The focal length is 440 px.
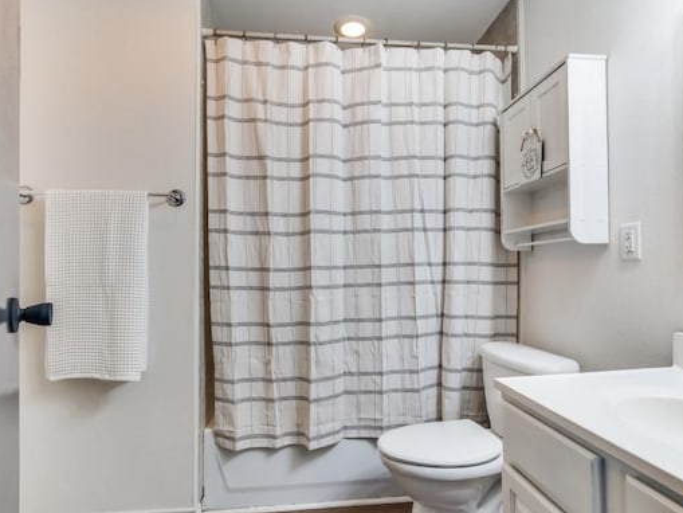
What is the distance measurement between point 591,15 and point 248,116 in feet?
4.41

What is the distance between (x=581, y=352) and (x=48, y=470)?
207cm

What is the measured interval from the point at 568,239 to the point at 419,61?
1035 millimetres

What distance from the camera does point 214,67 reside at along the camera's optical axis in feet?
6.21

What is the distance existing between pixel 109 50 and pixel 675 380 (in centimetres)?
218

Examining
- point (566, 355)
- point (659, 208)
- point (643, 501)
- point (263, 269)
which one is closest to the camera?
point (643, 501)

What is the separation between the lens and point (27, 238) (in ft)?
5.72

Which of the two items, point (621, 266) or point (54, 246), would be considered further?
point (54, 246)

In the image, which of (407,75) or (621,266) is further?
(407,75)

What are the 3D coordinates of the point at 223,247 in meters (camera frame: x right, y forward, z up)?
(-0.50, 1.88, 0.04)

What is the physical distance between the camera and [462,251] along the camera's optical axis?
193 centimetres

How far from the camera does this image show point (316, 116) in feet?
6.18

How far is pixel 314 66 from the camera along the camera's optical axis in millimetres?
1903

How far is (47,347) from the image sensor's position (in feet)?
5.49

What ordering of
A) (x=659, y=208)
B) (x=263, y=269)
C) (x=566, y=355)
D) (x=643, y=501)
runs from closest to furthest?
(x=643, y=501) → (x=659, y=208) → (x=566, y=355) → (x=263, y=269)

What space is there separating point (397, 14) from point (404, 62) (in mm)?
456

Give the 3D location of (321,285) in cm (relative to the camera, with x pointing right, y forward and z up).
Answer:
(-8, 188, -12)

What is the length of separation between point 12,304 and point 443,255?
1585 millimetres

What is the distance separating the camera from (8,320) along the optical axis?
0.69 meters

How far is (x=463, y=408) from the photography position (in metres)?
1.95

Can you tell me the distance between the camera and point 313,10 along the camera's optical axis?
221 cm

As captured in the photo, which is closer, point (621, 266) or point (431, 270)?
point (621, 266)

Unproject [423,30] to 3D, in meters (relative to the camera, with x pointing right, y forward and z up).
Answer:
(0.45, 2.38, 1.23)
